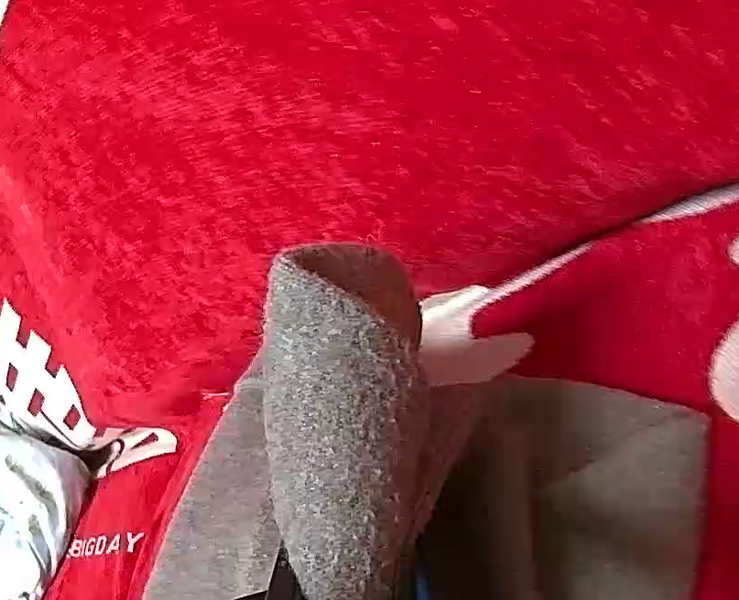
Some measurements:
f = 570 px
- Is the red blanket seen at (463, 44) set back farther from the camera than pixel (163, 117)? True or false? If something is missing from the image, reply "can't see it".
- false
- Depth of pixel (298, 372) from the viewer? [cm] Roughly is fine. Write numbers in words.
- ten centimetres
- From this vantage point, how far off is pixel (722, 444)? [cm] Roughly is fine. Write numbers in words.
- fourteen centimetres
